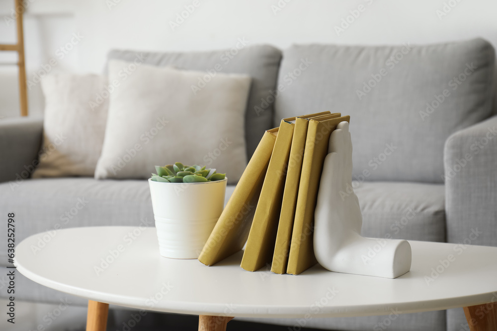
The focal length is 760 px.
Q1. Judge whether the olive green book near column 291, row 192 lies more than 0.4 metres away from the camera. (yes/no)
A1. Yes.

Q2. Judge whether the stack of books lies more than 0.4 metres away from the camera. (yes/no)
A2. Yes.

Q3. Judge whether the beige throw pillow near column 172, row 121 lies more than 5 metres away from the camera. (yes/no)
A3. No.

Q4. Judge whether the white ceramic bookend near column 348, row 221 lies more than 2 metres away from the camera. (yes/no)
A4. No.

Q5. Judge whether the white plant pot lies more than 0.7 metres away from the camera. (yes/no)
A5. Yes.

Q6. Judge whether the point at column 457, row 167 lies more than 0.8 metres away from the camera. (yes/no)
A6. Yes.

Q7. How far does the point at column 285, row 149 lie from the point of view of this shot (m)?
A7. 0.996

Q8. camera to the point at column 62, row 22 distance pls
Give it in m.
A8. 2.668

